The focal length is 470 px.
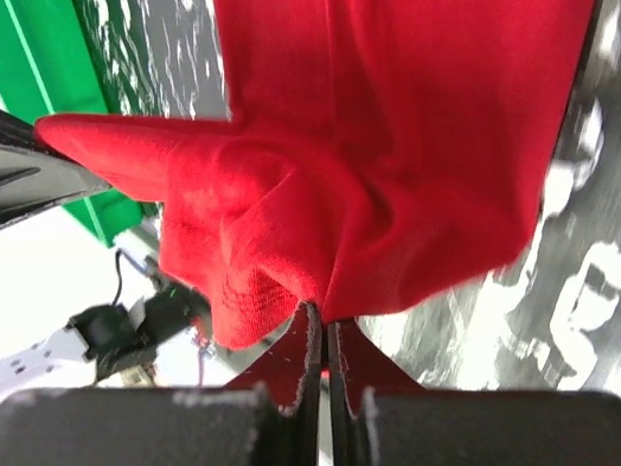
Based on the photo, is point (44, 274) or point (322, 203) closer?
point (322, 203)

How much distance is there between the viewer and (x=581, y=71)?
0.564 feet

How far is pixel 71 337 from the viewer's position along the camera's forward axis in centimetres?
53.8

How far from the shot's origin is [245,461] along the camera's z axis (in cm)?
3.3

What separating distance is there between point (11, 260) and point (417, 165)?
0.788 meters

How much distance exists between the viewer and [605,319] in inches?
8.16

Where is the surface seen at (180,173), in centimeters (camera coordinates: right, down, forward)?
(-5.7, -2.6, 21.0)

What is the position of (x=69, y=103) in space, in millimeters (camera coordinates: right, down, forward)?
(-262, -141, 517)

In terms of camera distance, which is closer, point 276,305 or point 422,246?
point 276,305

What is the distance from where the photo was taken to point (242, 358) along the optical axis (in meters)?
0.592

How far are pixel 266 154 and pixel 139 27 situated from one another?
0.289m

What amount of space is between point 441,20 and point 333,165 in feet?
0.252

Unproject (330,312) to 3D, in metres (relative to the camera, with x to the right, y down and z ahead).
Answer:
(0.005, 0.021, 0.124)

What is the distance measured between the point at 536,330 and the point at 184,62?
327mm

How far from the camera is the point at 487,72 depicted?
0.194 metres

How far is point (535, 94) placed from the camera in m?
0.183

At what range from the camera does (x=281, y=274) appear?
5.95 inches

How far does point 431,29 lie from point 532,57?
4.6 centimetres

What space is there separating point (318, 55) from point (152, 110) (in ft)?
0.878

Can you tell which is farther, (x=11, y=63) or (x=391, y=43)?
(x=11, y=63)

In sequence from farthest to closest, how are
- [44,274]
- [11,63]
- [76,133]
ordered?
[44,274], [11,63], [76,133]

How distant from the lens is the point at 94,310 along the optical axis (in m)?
0.574

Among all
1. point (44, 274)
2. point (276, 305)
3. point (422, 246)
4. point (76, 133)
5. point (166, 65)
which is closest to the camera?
point (276, 305)
